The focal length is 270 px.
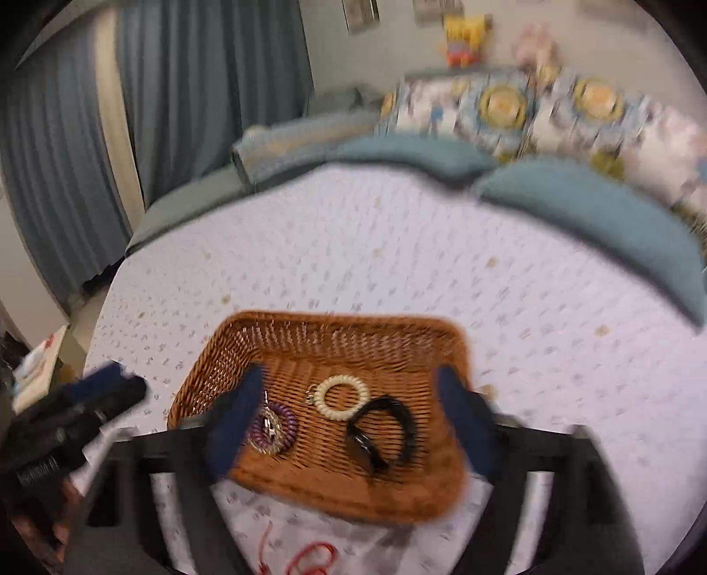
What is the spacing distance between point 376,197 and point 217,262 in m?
0.433

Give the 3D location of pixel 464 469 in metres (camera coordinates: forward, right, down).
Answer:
(0.151, 0.079, 0.123)

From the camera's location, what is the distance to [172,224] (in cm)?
100.9

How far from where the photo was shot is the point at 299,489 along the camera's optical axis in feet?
0.527

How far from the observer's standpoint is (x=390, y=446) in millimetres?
220

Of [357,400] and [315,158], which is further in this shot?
[315,158]

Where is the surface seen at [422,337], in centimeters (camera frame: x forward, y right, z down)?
(26.9, 7.1, 4.3)

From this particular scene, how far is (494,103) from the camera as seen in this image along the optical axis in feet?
1.978

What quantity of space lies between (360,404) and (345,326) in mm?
84

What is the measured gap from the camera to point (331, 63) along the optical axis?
4.851 ft

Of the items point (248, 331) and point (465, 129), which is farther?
point (465, 129)

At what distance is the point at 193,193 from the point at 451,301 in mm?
1584

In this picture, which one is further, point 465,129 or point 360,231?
point 465,129

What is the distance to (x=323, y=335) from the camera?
0.988 feet

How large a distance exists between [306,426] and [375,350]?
0.359ft

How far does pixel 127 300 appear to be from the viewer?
50.8 cm

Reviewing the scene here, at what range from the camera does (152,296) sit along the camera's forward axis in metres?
0.501

